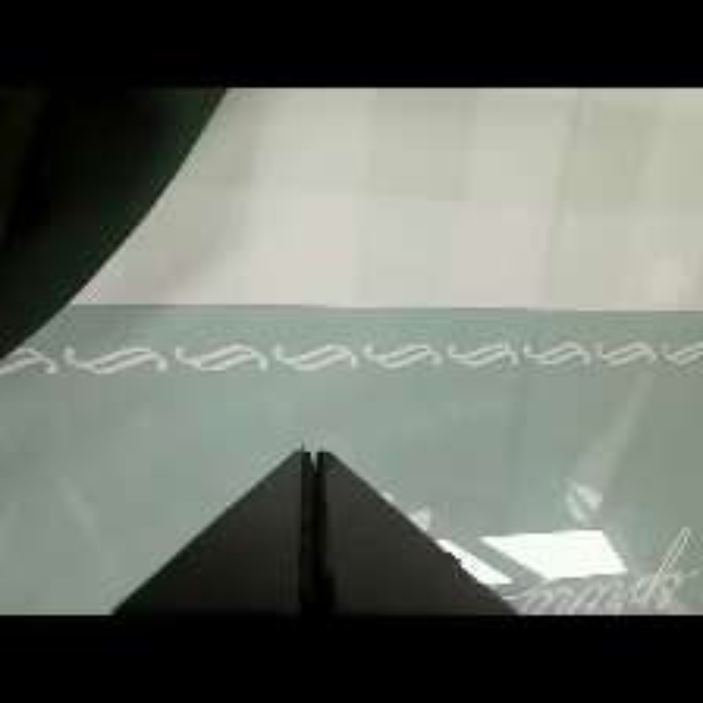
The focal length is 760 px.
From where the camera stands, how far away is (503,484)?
0.32 m

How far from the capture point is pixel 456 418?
30.2cm

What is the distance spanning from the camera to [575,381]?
0.32 metres

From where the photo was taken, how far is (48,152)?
0.697 feet

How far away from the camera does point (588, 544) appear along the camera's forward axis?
1.131 feet

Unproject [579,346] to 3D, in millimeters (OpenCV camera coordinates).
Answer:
(104, -7, 311)

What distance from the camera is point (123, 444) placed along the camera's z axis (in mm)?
260

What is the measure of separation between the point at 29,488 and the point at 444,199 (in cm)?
17.6

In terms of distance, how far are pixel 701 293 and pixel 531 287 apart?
8.5 centimetres

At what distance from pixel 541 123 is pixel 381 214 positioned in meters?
0.07

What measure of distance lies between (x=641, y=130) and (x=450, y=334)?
0.11 metres

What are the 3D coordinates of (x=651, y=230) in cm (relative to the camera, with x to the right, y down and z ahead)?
(13.1, -5.4, 30.5)

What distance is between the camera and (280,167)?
0.25 m

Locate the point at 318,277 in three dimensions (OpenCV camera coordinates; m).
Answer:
(-0.003, -0.030, 0.265)

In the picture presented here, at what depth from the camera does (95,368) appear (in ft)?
0.82

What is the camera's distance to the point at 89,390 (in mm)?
251

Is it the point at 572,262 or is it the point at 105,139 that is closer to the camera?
the point at 105,139

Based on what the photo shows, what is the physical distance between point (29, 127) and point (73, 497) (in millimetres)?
123

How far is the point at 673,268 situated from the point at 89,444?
0.24 meters
